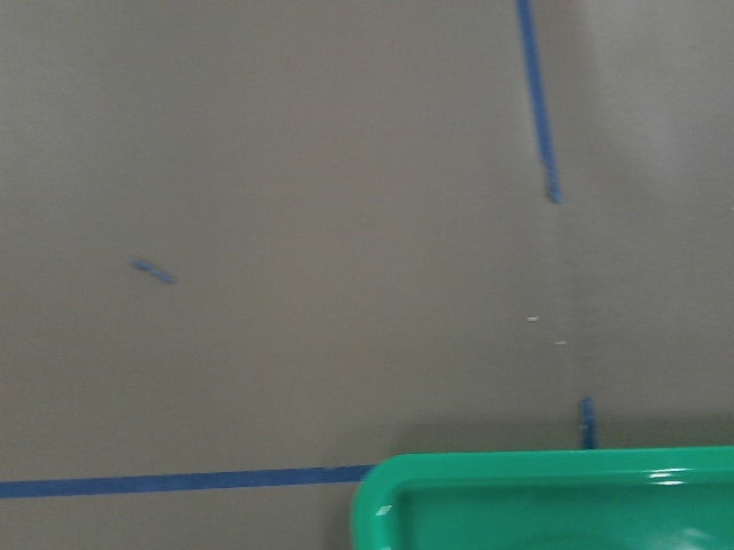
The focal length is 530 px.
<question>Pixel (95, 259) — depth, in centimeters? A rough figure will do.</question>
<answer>36 centimeters</answer>
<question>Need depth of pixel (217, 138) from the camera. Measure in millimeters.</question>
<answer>373 millimeters</answer>
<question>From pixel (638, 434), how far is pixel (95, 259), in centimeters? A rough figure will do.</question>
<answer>38 centimeters</answer>
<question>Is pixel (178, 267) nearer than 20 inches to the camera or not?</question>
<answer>Yes</answer>
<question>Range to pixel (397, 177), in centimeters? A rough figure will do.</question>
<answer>37 centimeters</answer>
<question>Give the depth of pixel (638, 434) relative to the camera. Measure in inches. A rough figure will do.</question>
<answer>14 inches</answer>
